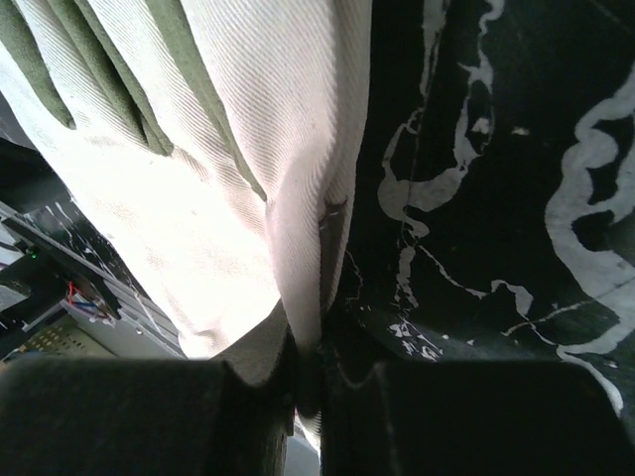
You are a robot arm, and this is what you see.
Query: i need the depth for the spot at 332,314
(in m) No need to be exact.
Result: 0.11 m
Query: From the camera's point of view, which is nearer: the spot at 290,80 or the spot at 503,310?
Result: The spot at 290,80
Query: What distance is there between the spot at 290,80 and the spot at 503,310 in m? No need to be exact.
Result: 0.08 m
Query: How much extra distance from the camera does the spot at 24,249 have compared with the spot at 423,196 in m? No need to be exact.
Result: 0.37 m
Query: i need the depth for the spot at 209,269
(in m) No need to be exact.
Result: 0.15 m
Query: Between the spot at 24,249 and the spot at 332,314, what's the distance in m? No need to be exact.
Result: 0.51 m
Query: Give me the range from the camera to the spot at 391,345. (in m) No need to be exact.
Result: 0.15 m
